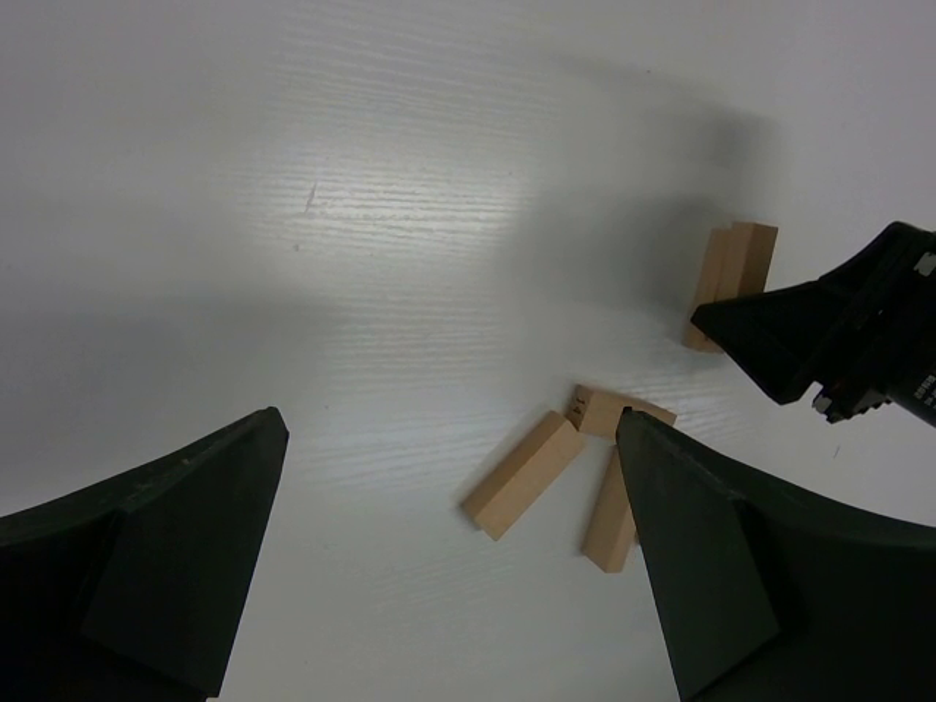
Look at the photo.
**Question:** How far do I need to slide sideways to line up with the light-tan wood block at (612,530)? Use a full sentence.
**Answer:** The left-right offset of the light-tan wood block at (612,530) with respect to the end effector is 92 mm right.

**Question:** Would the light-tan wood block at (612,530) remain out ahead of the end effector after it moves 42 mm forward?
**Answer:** yes

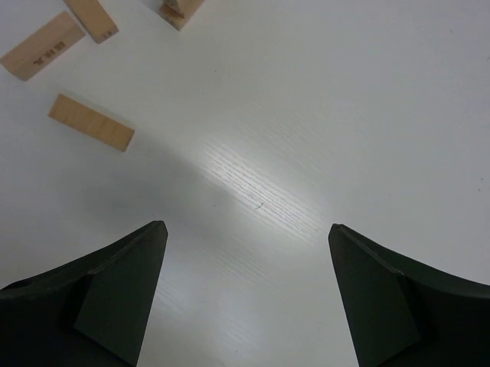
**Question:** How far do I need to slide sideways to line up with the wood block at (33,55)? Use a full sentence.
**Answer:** The left-right offset of the wood block at (33,55) with respect to the end effector is 193 mm left.

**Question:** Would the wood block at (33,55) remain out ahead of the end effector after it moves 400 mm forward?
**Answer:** no

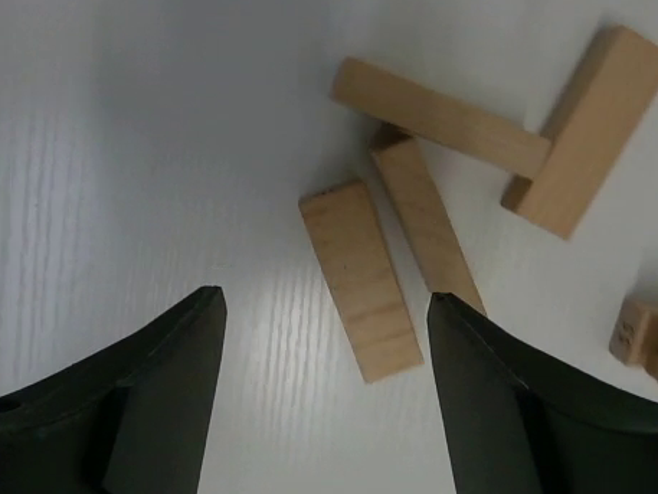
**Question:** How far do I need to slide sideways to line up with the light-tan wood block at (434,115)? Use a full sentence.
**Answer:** The left-right offset of the light-tan wood block at (434,115) with respect to the end effector is 38 mm right.

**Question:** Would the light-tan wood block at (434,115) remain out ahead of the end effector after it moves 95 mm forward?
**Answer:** no

